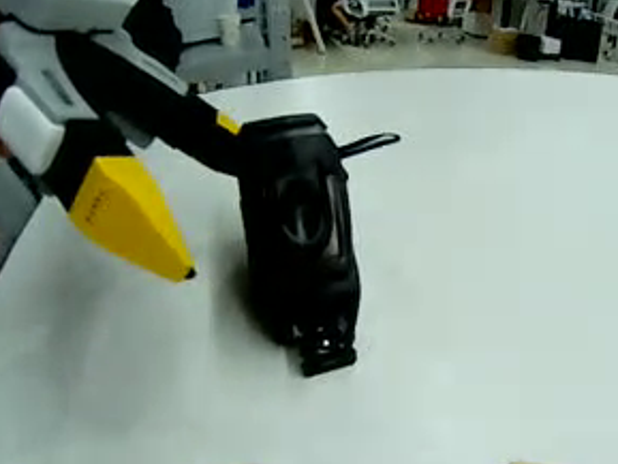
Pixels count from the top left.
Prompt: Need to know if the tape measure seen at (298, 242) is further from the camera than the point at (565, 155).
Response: Nope.

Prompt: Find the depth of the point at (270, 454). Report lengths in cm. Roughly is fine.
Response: About 15 centimetres.

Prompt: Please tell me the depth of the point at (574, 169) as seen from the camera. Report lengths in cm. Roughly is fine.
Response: Approximately 33 centimetres.

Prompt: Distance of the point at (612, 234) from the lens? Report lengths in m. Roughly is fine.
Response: Estimated at 0.25 metres.

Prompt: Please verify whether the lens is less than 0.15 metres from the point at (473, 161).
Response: Nope.

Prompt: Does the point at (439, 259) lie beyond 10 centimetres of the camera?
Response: Yep.

